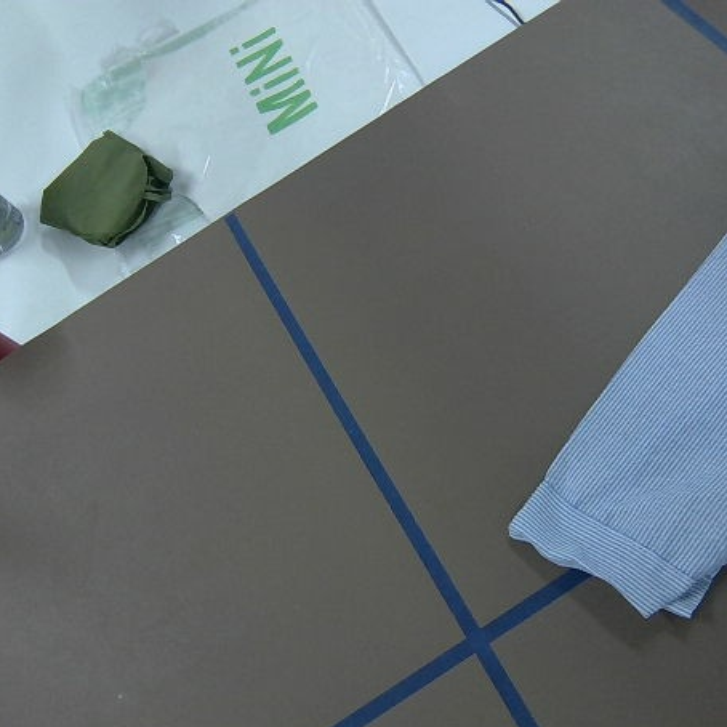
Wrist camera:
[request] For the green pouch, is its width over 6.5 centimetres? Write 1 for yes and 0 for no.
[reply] 1
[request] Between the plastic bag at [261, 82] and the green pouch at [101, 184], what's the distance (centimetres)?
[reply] 20.8
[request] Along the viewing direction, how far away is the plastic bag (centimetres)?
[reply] 82.0
